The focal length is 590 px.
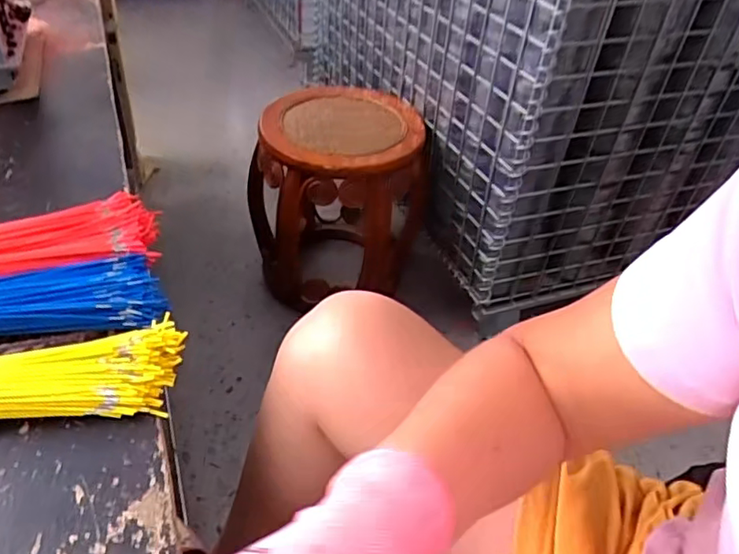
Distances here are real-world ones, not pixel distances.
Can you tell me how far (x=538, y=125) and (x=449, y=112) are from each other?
9.18 inches

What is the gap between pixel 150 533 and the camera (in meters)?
0.354

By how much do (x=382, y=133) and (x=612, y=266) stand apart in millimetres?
539

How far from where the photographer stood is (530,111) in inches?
34.93

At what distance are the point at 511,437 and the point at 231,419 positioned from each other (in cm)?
83.7

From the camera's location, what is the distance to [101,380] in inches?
16.06

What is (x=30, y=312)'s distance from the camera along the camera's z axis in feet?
1.479

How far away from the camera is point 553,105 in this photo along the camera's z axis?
35.08 inches

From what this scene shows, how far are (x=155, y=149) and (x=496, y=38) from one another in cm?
196.4

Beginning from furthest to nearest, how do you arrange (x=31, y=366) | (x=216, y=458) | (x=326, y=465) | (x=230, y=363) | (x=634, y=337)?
(x=230, y=363)
(x=216, y=458)
(x=326, y=465)
(x=31, y=366)
(x=634, y=337)

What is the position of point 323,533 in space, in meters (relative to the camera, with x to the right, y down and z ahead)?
(-0.015, 0.081, 0.188)

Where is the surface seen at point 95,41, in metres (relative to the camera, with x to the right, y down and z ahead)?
(-0.416, -0.359, 0.872)

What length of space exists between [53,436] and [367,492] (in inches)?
11.33

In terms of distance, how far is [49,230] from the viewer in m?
0.516

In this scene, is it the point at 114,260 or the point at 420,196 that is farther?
the point at 420,196

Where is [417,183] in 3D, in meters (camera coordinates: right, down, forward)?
(0.093, -0.183, 1.178)

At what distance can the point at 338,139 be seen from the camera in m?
1.093

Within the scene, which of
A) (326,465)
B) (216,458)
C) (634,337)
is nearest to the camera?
(634,337)

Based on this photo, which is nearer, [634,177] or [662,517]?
[662,517]

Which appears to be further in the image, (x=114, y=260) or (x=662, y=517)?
(x=114, y=260)

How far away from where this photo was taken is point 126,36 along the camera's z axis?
248.5 centimetres

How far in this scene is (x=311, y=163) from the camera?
1026mm

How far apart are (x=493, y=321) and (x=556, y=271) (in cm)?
16.9
